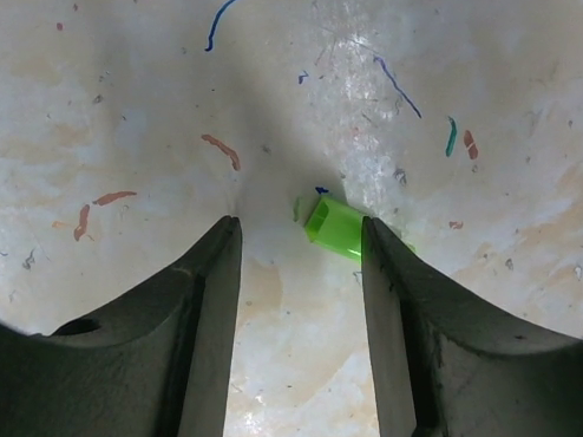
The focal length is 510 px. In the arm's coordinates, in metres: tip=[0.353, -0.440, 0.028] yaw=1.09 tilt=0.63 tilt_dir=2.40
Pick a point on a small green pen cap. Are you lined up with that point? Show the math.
Small green pen cap: at (332, 228)
Going straight down, the gripper lands at: (294, 217)
Gap right in the image: about 0.011 m
Gap up in the image: about -0.002 m
Image right, in the arm's axes = (cos(yaw), sin(yaw)) = (cos(1.09), sin(1.09)) = (0.462, 0.887)
Image up, in the arm's axes = (-sin(yaw), cos(yaw)) = (-0.887, 0.462)
Move = gap right * image right + gap up * image up = 0.011 * (0.462, 0.887) + (-0.002) * (-0.887, 0.462) = (0.007, 0.009) m
Target = tip + move = (0.353, -0.440) + (0.007, 0.009) = (0.360, -0.431) m
Distance to move = sqrt(0.007^2 + 0.009^2) = 0.011 m
Lined up (within 0.02 m)? 0.011 < 0.02, so yes
